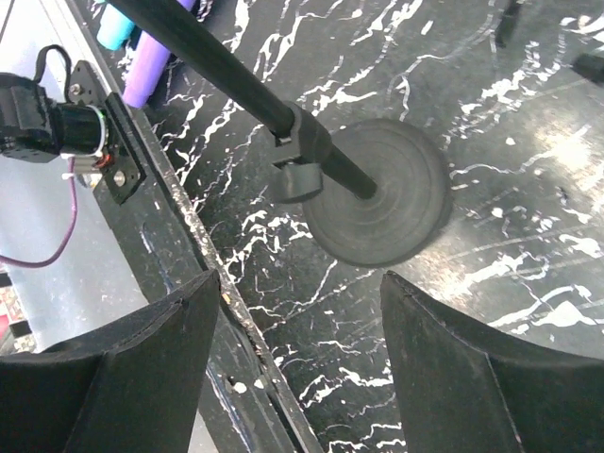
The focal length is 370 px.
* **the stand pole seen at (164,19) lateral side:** Left
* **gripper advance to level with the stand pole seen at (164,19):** 2.0 cm
